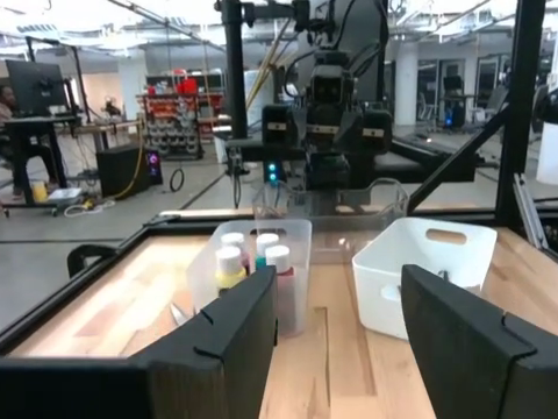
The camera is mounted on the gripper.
Given the surface at (555, 65) and the surface at (195, 154), return the one farther from the camera. Answer: The surface at (195, 154) is the farther one.
The surface at (343, 366) is how far from the camera? Answer: Its depth is about 38 cm.
What distance separates the surface at (37, 22) from the camera? Answer: It's roughly 478 cm from the lens.
